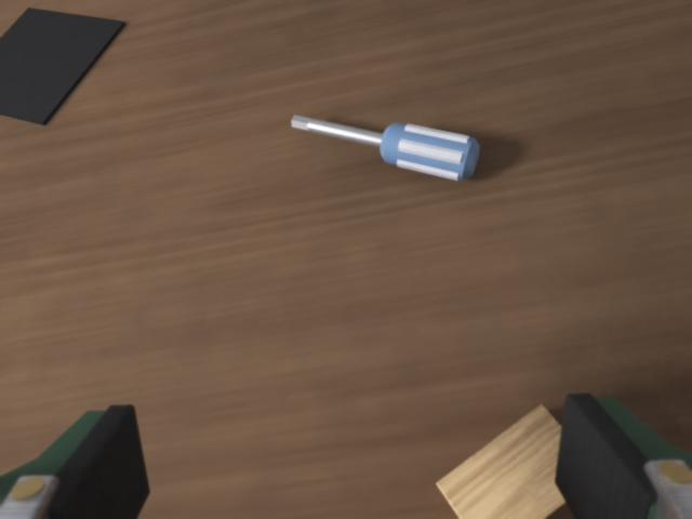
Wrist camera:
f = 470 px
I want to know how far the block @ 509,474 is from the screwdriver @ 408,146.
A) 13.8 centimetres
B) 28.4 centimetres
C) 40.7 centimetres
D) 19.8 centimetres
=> A
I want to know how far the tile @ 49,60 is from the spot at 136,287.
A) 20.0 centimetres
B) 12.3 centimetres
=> A
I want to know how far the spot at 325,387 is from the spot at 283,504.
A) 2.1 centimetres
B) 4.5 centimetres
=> B
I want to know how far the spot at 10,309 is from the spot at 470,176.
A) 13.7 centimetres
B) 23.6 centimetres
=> B
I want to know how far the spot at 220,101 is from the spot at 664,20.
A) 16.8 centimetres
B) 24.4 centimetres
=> B
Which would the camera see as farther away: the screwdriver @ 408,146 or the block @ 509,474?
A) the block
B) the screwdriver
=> B
